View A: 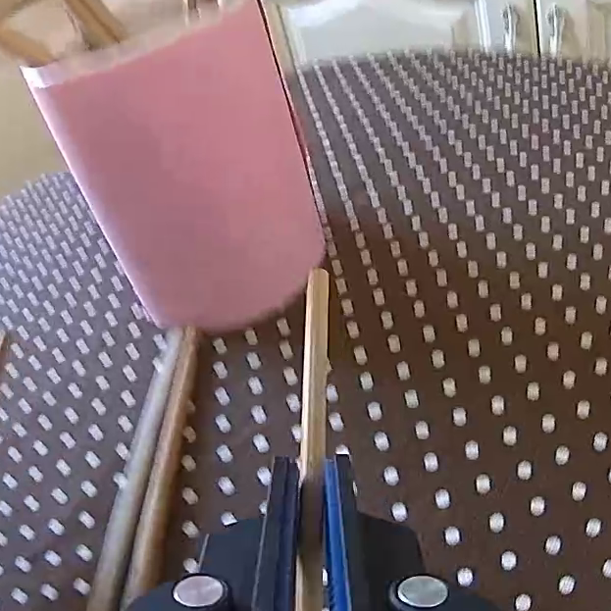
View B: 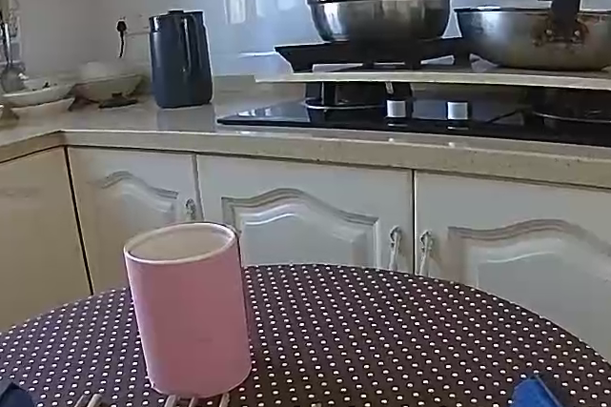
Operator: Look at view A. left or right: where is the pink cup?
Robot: left
